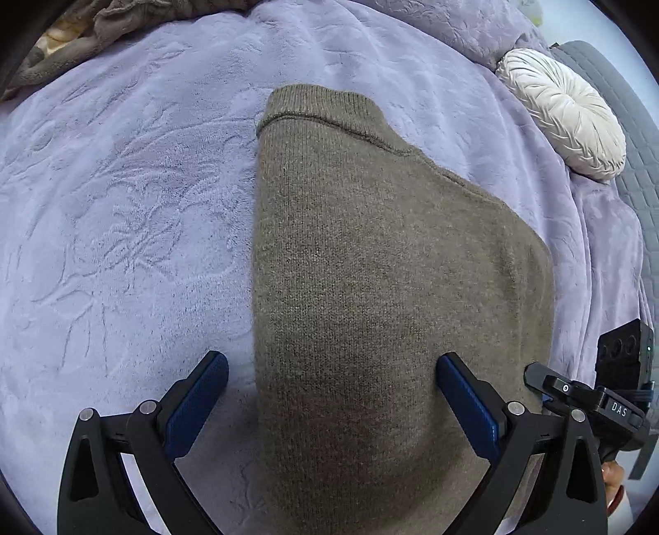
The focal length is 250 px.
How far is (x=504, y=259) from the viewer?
0.139 meters

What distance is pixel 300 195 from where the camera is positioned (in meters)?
0.097

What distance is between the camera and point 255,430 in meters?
0.103

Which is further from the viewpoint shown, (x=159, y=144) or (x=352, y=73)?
(x=352, y=73)

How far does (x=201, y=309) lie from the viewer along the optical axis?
103 millimetres

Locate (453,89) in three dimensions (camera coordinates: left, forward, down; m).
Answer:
(-0.147, 0.215, -0.229)

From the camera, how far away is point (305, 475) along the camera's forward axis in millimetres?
78

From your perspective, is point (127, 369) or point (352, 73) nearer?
point (127, 369)

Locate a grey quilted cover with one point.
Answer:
(634,157)

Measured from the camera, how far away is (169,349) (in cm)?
9.4

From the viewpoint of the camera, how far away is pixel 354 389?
0.091 meters

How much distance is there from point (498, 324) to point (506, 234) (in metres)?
0.062

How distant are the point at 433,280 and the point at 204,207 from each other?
4.60 inches

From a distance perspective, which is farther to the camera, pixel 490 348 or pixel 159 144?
pixel 490 348

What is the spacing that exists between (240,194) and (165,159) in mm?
48

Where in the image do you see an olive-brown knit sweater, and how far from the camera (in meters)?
(371, 268), 0.102 meters

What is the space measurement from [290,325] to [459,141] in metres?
0.219

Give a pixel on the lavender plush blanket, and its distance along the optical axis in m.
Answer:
(124, 206), 0.091 m

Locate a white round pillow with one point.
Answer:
(564,111)

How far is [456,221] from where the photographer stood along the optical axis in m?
0.135

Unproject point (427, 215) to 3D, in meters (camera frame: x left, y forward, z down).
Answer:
(-0.051, 0.126, -0.034)
